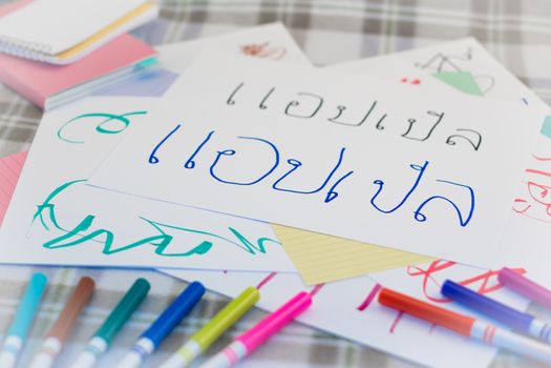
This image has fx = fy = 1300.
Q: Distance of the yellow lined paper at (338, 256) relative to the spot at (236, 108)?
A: 6.8 inches
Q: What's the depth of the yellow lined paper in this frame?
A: 31.9 inches
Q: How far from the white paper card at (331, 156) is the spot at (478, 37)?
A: 9.0 inches
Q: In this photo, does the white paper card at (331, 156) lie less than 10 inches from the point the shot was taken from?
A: no
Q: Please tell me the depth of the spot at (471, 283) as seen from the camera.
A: 31.2 inches
